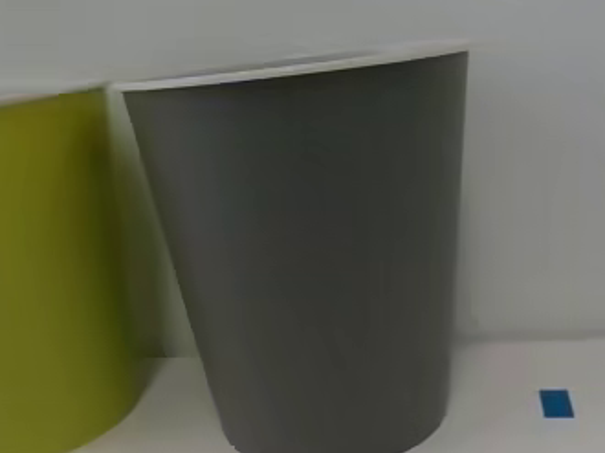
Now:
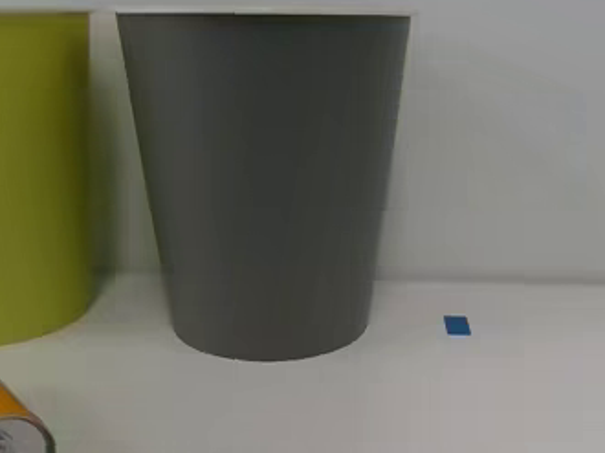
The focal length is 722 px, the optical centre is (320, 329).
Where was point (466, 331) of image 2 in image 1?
[567, 410]
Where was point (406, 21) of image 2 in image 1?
[462, 57]
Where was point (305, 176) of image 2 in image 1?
[352, 258]
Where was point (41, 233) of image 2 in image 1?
[67, 337]
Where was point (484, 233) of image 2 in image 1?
[582, 282]
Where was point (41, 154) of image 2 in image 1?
[57, 252]
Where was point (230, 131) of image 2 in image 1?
[256, 214]
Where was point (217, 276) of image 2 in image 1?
[260, 378]
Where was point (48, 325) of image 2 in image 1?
[86, 434]
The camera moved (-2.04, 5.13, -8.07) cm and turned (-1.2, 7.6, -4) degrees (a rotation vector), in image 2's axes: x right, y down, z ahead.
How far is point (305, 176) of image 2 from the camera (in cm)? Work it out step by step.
Same point in image 1: (352, 258)
Lens distortion: small
With the camera's turn undone = (352, 258) rotated by (1.2, -7.6, 4) degrees = (262, 242)
Parallax in y = 242 - 176 = 66 px
Pixels from centre = 242 - 329 = -87 px
Depth = (focal length * move down - pixels from centre * move ahead) / parallax = (722 * 5.13 - (-87) * (-8.07)) / 66 = (3703.86 - 702.09) / 66 = 3001.77 / 66 = 45.5 cm
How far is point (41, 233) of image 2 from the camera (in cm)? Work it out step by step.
Same point in image 1: (67, 337)
Lens distortion: small
With the camera's turn undone = (67, 337) rotated by (1.2, -7.6, 4) degrees = (-46, 300)
Parallax in x = -46 - 41 = -87 px
Pixels from centre = -46 - 320 = -366 px
Depth = (focal length * move right - pixels from centre * move ahead) / parallax = (722 * (-2.04) - (-366) * (-8.07)) / (-87) = (-1472.88 - 2953.62) / (-87) = -4426.5 / (-87) = 50.9 cm
